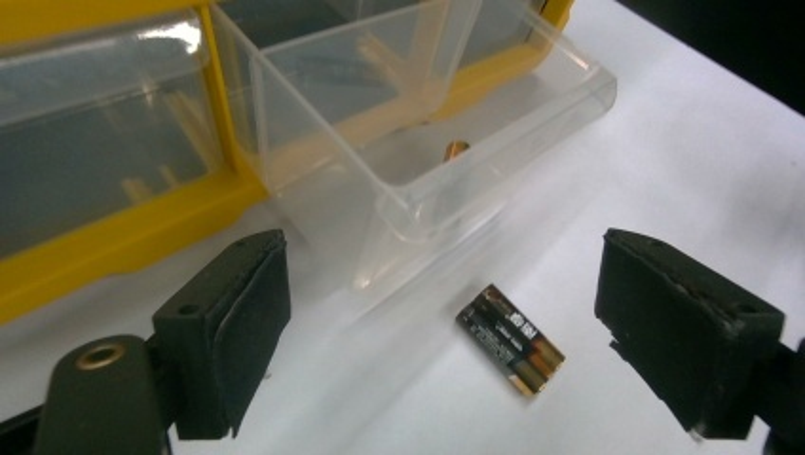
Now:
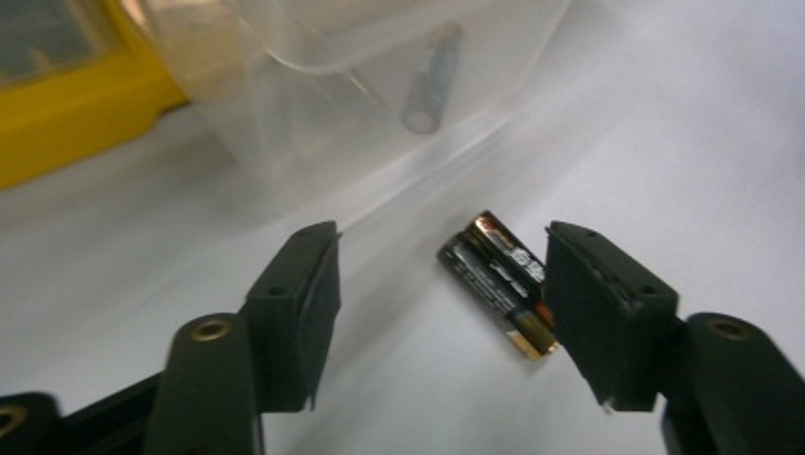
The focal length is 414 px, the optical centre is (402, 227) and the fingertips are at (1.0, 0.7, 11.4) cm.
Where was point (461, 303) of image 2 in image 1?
[474, 355]
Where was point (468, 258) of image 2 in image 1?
[479, 321]
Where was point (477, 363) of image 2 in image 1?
[488, 399]
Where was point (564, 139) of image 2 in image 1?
[546, 221]
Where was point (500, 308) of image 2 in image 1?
[503, 358]
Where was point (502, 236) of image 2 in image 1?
[503, 304]
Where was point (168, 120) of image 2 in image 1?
[248, 210]
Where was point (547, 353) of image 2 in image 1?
[538, 392]
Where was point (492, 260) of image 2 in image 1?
[497, 322]
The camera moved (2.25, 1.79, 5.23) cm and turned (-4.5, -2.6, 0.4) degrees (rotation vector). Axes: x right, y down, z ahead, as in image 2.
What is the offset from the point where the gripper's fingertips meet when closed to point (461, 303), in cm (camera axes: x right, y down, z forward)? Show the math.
Match in image 1: (474, 355)
Lens distortion: small
Without the rotation = (474, 355) rotated by (4.5, 2.6, -0.4) degrees = (493, 321)
Parallax in x = 493 - 461 = 32 px
Pixels from centre = 493 - 402 = 91 px
Depth = (focal length * move right - pixels from centre * move ahead) / parallax = (414 * 2.25 - 91 * 5.23) / 32 = (931.5 - 475.93) / 32 = 455.57 / 32 = 14.2 cm
Right of the camera = (x - centre x) * depth / focal length = (461 - 402) * 14.2 / 414 = 2.0 cm
Down from the camera = (y - centre y) * depth / focal length = (303 - 227) * 14.2 / 414 = 2.6 cm
Offset = (right, down, depth) - fingertips = (2.0, 2.6, 14.2) - (1.0, 0.7, 11.4) = (1.0, 1.9, 2.8) cm
Between the fingers? no
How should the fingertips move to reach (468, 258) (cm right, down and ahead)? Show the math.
Match in image 1: (479, 321)
Lens distortion: small
Without the rotation = (479, 321) rotated by (4.5, 2.6, -0.4) degrees = (498, 287)
Parallax in x = 498 - 468 = 30 px
Pixels from centre = 498 - 402 = 96 px
Depth = (focal length * move right - pixels from centre * move ahead) / parallax = (414 * 2.25 - 96 * 5.23) / 30 = (931.5 - 502.08) / 30 = 429.42 / 30 = 14.3 cm
Right of the camera = (x - centre x) * depth / focal length = (468 - 402) * 14.3 / 414 = 2.3 cm
Down from the camera = (y - centre y) * depth / focal length = (258 - 227) * 14.3 / 414 = 1.1 cm
Offset = (right, down, depth) - fingertips = (2.3, 1.1, 14.3) - (1.0, 0.7, 11.4) = (1.3, 0.4, 2.9) cm
Between the fingers? no
